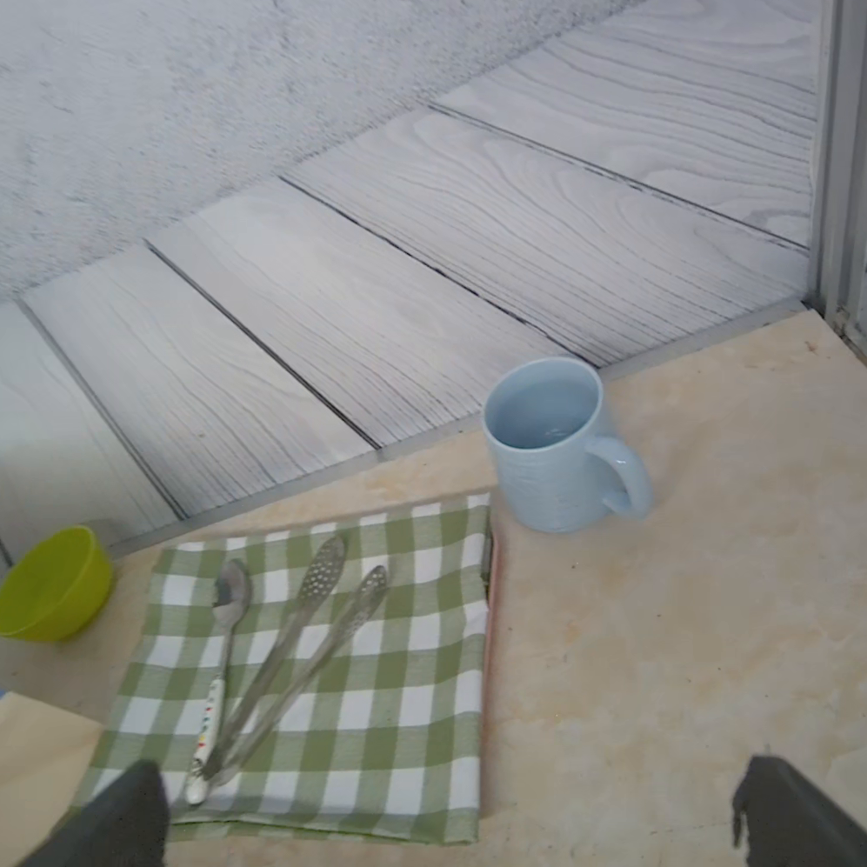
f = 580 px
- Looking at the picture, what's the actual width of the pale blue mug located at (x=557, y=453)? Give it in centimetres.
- Probably around 8.1 centimetres.
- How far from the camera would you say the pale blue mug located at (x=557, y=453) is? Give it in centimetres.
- Maybe 37.1 centimetres.
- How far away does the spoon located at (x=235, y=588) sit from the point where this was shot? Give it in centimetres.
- The depth is 49.2 centimetres.
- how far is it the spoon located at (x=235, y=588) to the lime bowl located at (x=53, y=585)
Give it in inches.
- I'd say 8.5 inches.
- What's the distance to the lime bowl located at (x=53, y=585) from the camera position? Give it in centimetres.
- Somewhere near 56.4 centimetres.
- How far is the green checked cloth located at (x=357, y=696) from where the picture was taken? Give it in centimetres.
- 39.7 centimetres.
